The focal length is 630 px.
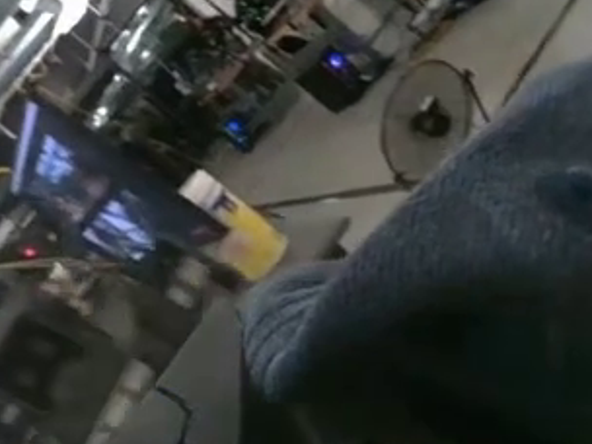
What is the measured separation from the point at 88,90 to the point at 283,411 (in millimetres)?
5847

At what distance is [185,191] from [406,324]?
1.07m

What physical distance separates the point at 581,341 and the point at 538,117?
3.3 cm

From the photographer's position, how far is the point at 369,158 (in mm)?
4391

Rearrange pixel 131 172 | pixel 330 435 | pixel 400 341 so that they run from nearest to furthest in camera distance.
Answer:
pixel 330 435
pixel 400 341
pixel 131 172

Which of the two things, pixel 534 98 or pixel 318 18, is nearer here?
pixel 534 98

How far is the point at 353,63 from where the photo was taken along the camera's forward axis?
5461 millimetres

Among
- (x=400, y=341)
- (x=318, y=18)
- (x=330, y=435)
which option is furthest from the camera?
(x=318, y=18)

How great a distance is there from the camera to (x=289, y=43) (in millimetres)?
5685

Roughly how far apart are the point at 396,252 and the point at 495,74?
3876mm

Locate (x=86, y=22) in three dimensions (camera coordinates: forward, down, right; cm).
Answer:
(538.5, -177.4, -185.4)

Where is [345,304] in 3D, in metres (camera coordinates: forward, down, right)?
(0.085, 0.011, 0.006)

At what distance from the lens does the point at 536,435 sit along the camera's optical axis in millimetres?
94

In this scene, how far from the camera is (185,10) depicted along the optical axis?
18.126 feet

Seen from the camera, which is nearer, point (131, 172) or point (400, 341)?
point (400, 341)

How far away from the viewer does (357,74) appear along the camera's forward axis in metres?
5.43

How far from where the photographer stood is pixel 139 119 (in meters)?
5.68

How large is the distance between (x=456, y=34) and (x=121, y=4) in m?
2.80

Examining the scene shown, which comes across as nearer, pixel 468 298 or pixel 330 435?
pixel 330 435

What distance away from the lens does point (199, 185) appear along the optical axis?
114.8 cm

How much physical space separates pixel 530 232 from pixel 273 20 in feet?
19.11

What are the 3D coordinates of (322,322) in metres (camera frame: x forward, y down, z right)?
(0.085, 0.013, 0.003)

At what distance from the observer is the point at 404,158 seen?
3.04 meters
